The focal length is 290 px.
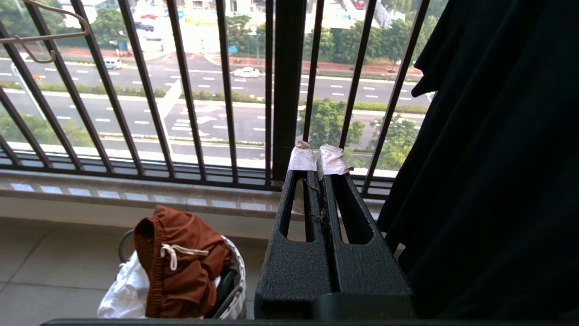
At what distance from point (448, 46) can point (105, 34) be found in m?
0.88

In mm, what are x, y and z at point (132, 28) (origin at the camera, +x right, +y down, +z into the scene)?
(-439, -376, 805)

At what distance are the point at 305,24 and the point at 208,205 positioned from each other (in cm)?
73.9

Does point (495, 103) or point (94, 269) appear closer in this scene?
point (495, 103)

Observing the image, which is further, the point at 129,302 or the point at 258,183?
the point at 258,183

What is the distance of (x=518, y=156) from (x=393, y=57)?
0.55m

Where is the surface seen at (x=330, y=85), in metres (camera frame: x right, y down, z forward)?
(0.116, -0.243, 0.903)

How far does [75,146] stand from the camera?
1152 millimetres

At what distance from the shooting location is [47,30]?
2.697ft

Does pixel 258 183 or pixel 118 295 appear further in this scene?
pixel 258 183

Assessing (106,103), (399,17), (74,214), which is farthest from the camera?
(74,214)

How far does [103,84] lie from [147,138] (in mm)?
239

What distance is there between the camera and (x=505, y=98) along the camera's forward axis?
36.7cm

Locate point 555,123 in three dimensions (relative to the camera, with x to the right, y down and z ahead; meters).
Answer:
(0.282, -0.045, 0.315)

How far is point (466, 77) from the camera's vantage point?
0.44m

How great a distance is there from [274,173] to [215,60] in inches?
18.91

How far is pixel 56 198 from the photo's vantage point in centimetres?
116.2

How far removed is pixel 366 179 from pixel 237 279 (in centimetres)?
58.0

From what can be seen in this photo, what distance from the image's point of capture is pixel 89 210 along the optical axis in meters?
1.24

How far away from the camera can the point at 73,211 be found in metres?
1.25

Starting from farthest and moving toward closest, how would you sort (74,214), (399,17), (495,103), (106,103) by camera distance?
(74,214), (106,103), (399,17), (495,103)

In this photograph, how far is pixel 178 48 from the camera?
833 mm

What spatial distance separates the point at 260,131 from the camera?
106.4cm
